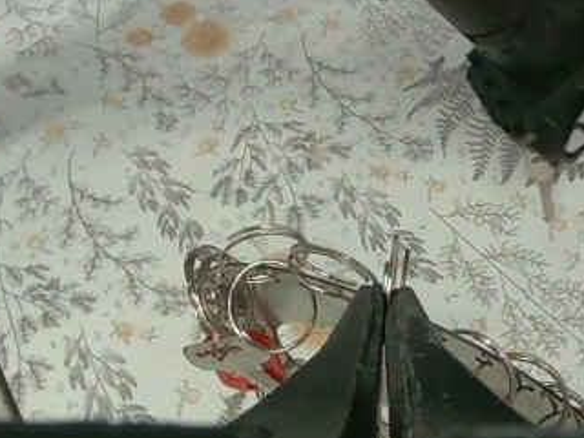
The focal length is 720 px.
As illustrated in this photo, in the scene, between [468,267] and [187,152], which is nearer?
[468,267]

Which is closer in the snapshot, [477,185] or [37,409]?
[37,409]

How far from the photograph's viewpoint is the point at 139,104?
0.564 metres

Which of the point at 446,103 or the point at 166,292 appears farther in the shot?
the point at 446,103

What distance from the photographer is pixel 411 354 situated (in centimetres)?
10.3

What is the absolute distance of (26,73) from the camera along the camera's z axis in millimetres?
592

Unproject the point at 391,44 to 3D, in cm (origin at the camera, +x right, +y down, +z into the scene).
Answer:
(8.1, -14.1, 57.2)

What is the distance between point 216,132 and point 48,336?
0.183m

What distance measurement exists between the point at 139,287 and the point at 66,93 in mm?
184

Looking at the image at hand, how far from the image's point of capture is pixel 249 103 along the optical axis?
1.821 ft

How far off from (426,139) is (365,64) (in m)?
0.086

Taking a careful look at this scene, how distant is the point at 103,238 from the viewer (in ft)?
1.667

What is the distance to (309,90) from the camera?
1.824ft

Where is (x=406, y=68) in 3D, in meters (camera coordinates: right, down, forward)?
(0.090, -0.119, 0.558)

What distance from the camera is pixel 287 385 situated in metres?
0.095

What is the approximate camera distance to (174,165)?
0.533m

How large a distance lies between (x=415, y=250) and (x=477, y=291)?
0.163 ft

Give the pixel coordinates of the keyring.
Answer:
(258, 302)
